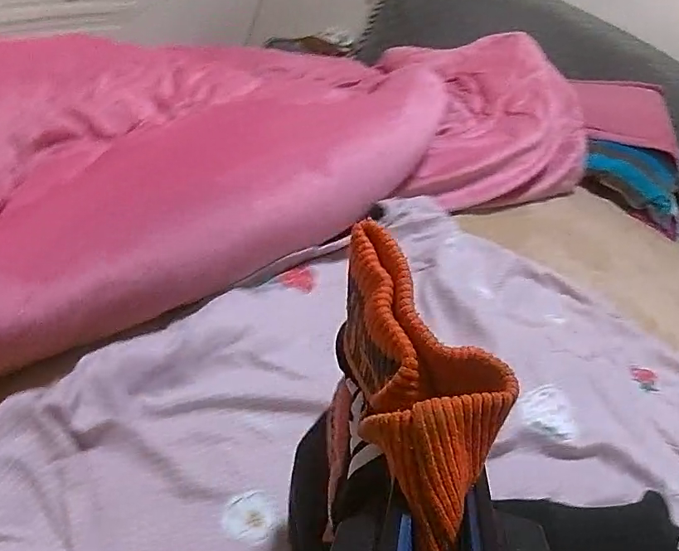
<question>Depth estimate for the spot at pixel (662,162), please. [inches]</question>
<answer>56.3 in</answer>
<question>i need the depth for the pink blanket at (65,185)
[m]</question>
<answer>0.420 m</answer>
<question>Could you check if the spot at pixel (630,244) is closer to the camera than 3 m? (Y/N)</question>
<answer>Y</answer>
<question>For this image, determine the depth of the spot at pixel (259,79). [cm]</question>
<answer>82.2 cm</answer>
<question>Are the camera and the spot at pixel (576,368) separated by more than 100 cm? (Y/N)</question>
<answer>N</answer>
